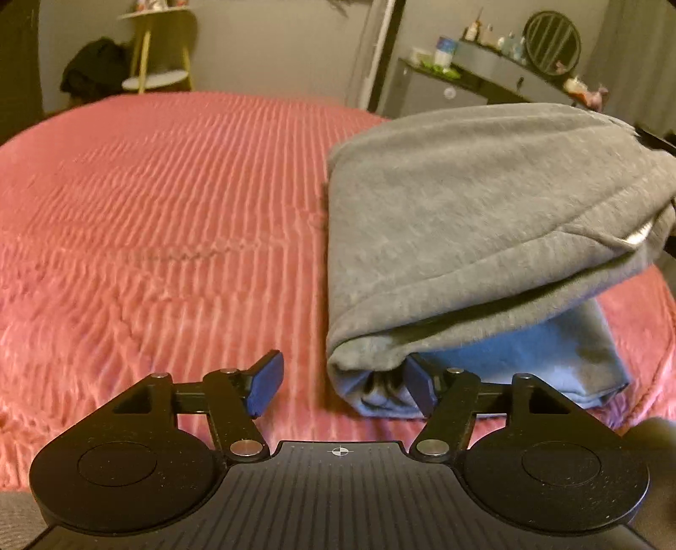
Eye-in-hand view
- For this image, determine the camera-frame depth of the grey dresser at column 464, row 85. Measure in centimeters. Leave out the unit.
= 121.6
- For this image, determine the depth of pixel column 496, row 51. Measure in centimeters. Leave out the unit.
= 106.7
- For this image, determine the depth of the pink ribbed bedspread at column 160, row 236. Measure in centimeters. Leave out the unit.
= 26.2
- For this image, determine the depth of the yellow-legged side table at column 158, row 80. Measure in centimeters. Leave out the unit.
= 123.8
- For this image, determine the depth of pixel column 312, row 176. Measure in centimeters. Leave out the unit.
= 36.8
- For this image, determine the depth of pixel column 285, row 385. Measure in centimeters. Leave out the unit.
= 20.2
